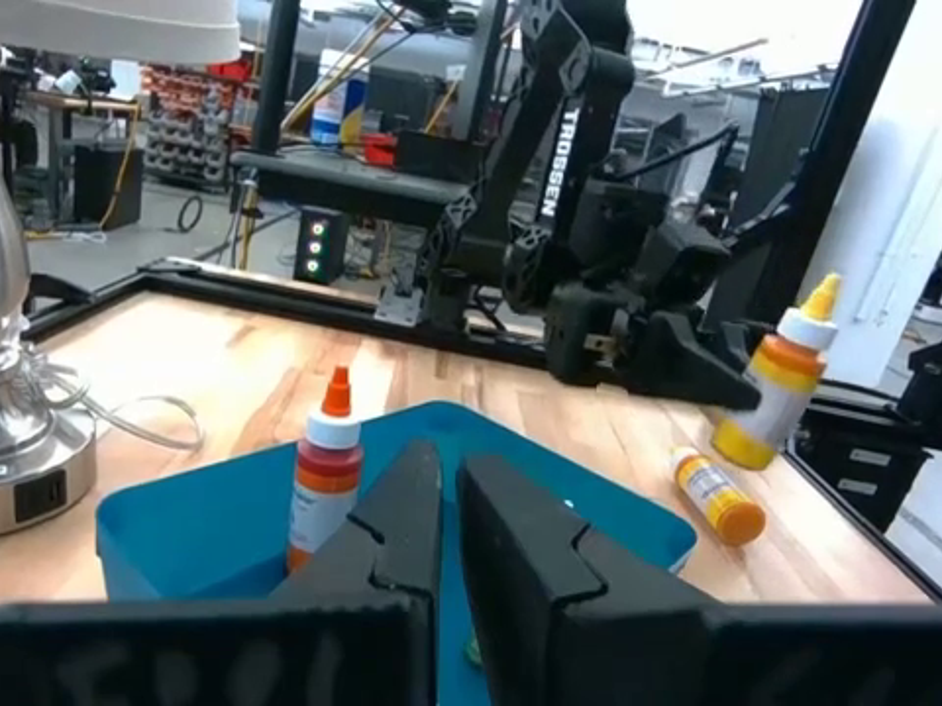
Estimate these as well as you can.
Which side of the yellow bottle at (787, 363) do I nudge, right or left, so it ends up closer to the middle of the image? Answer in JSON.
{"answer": "right"}

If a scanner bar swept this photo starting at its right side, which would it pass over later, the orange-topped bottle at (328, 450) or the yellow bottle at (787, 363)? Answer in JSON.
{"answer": "the orange-topped bottle"}

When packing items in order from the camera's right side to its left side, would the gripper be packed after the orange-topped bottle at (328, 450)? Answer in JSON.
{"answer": "no"}

